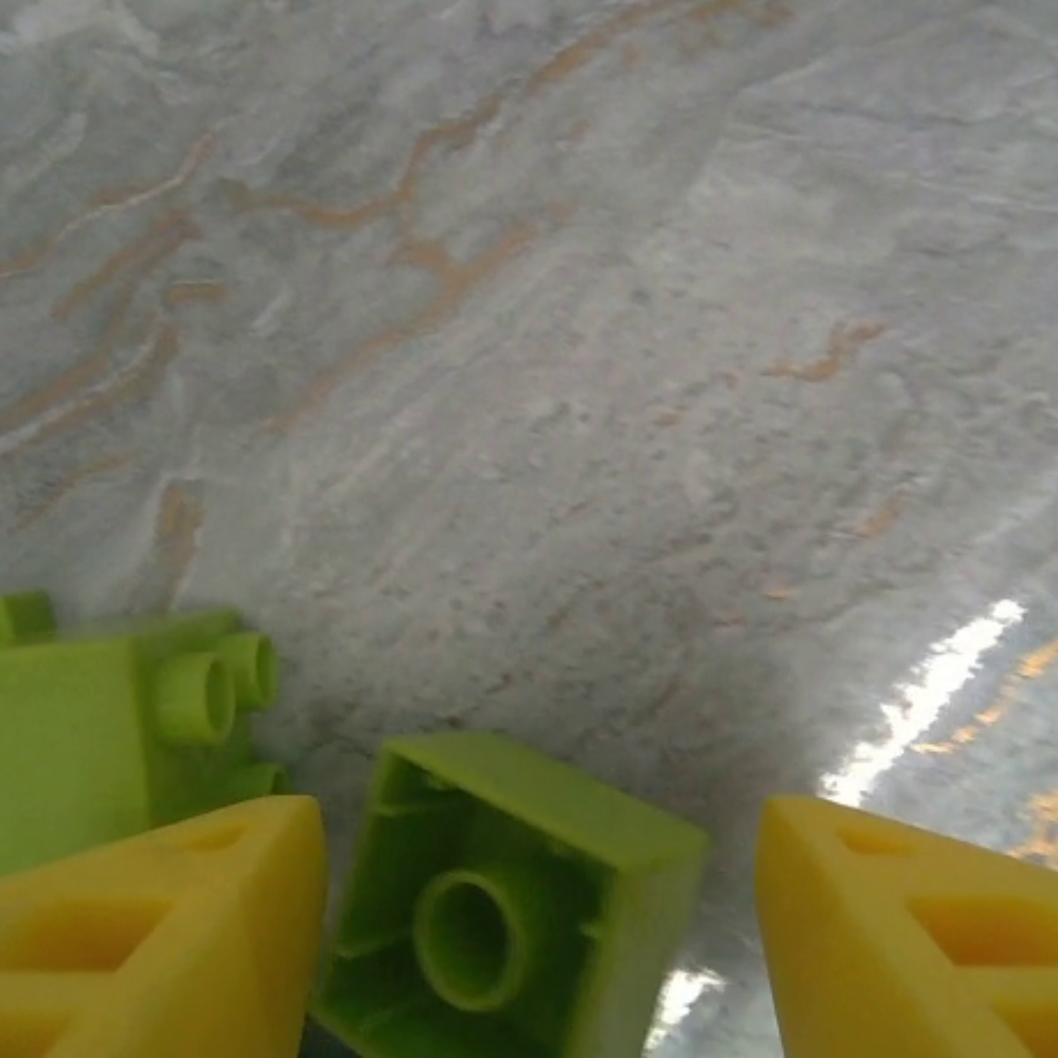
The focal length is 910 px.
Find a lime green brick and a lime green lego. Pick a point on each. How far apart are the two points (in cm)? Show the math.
Lime green brick: pixel (95, 736), depth ≈ 8.4 cm
Lime green lego: pixel (522, 897), depth ≈ 9.3 cm
Difference in the image plane ≈ 4.4 cm
Depth difference = 9.3 - 8.4 = 0.9 cm
Distance = √(difference in the image plane² + depth difference²) = √(4.4² + 0.9²) = 4.5 cm
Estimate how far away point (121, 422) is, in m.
0.117
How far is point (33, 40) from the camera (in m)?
0.118
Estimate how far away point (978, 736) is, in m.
0.115
